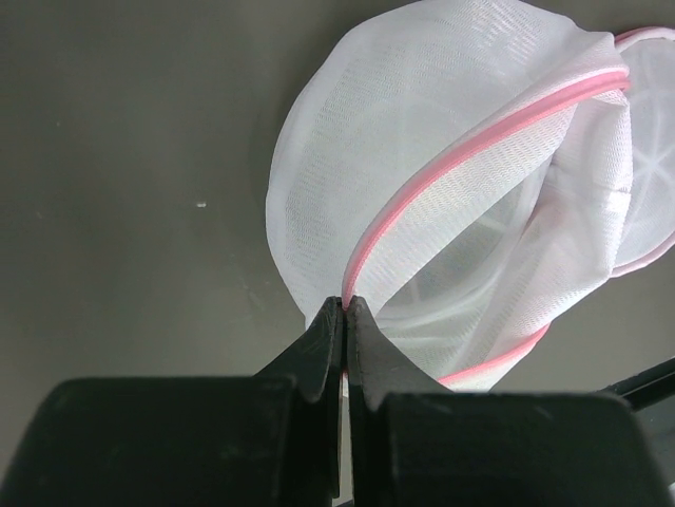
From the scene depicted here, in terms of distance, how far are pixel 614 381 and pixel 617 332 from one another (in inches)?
2.01

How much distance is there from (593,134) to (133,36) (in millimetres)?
209

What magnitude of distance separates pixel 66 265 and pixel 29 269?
1.5 centimetres

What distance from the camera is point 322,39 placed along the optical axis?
194 mm

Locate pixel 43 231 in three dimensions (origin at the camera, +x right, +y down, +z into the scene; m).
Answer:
(-0.134, -0.010, 0.182)

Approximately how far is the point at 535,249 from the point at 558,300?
28 mm

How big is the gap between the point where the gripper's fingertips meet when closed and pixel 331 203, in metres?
0.055

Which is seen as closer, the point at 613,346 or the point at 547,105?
the point at 547,105

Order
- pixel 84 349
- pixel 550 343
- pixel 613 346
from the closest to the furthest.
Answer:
pixel 84 349 → pixel 550 343 → pixel 613 346

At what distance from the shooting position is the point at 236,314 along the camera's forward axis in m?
0.222

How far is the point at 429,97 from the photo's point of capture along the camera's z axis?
7.32 inches

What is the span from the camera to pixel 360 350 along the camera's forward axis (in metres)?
0.094

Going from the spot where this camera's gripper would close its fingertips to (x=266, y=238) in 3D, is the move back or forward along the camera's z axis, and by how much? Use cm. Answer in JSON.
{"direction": "forward", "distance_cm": 6.5}

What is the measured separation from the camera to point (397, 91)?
188 mm

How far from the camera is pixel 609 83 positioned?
153mm

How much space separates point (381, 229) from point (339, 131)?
67mm

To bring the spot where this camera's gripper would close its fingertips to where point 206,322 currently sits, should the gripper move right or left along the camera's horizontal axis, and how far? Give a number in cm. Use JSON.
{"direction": "left", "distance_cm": 7.4}

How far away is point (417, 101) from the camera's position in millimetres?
187

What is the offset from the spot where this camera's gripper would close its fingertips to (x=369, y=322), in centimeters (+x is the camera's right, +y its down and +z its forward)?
(0.6, 0.0, -3.5)

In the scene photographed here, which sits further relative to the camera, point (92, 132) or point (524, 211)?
point (524, 211)

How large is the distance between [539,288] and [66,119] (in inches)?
9.07

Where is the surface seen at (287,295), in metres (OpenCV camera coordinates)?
(-0.031, 0.023, 0.228)

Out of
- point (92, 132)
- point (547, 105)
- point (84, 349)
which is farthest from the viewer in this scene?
point (84, 349)

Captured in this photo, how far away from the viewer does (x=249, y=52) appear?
7.32 inches

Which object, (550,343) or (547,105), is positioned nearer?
(547,105)

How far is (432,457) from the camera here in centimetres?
3.0

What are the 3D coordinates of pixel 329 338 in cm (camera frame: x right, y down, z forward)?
(-0.3, 2.1, 10.2)
